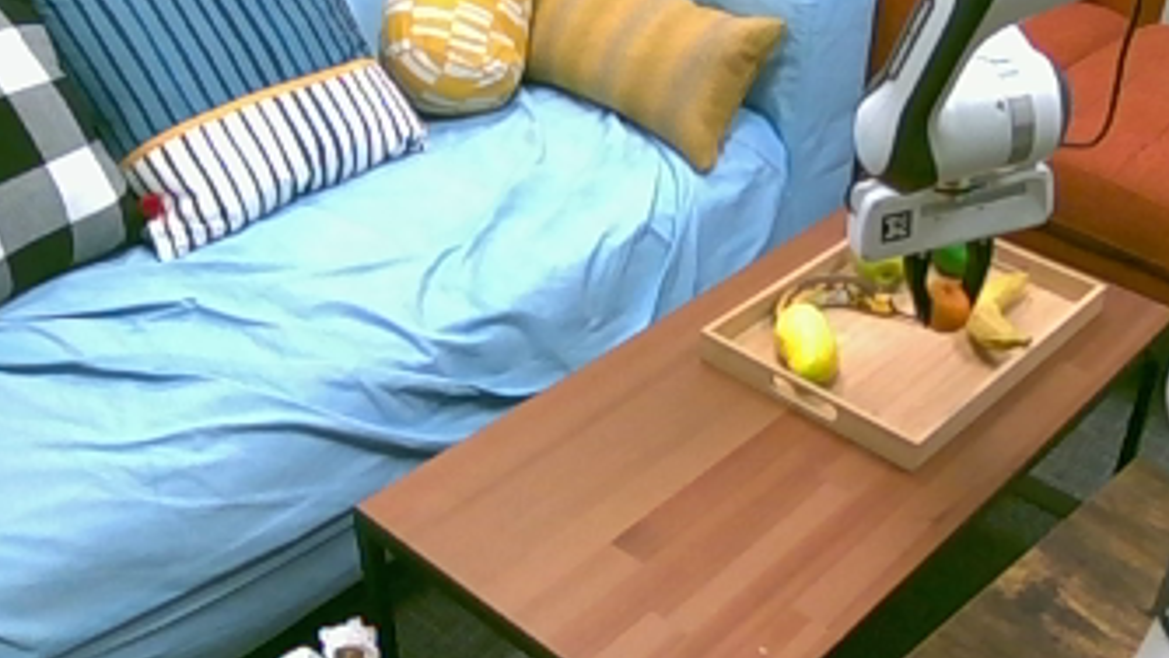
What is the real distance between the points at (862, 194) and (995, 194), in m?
0.132
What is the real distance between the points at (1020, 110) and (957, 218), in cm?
20.2
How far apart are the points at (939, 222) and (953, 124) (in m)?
0.213
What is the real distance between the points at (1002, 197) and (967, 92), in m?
0.218
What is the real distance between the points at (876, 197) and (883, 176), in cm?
13.8
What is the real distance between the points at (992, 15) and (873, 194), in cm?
30.5
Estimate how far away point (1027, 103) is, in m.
1.130
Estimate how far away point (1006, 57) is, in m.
1.148
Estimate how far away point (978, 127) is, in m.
1.122
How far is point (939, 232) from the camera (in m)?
1.321
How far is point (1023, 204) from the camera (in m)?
1.328
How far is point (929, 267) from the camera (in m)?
1.351
